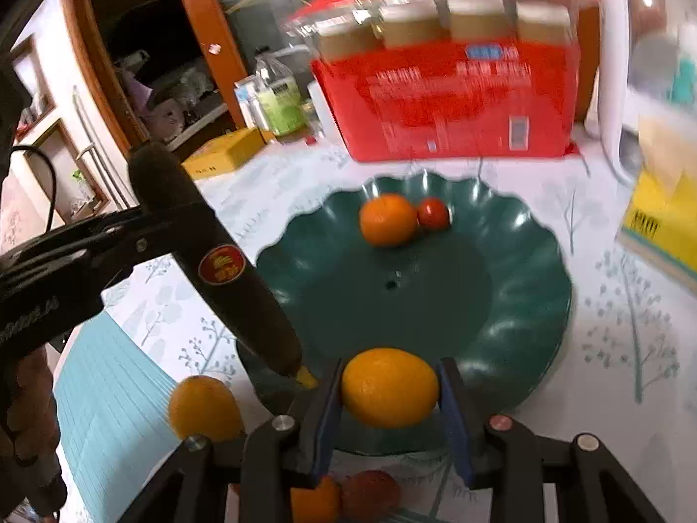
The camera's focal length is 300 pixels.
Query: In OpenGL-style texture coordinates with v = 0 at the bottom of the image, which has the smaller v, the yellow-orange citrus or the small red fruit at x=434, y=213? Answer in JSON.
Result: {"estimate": "the yellow-orange citrus"}
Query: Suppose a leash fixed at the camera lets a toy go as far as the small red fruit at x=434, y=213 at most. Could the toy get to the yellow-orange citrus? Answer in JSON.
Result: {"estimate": "yes"}
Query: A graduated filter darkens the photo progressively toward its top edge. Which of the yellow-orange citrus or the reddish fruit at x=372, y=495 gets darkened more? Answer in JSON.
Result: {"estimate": "the yellow-orange citrus"}
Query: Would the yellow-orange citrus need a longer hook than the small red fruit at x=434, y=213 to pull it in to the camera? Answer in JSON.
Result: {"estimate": "no"}
